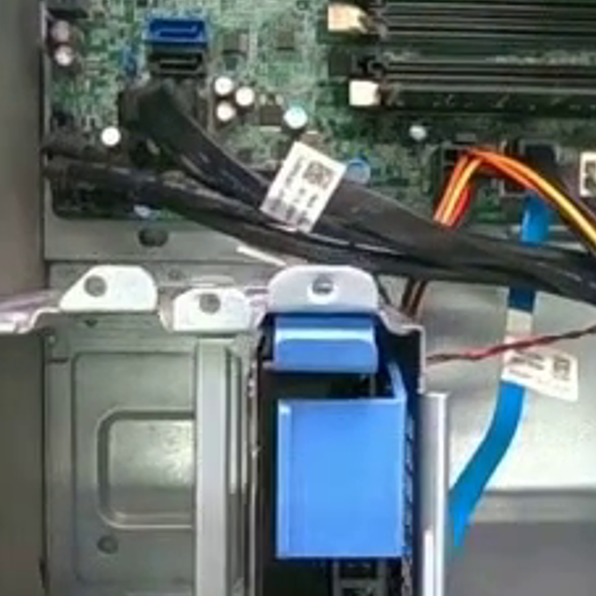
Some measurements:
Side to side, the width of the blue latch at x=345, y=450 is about 0.022 m.
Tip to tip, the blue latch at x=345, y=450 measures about 0.040 m.
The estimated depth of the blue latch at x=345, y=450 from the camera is 0.171 m.
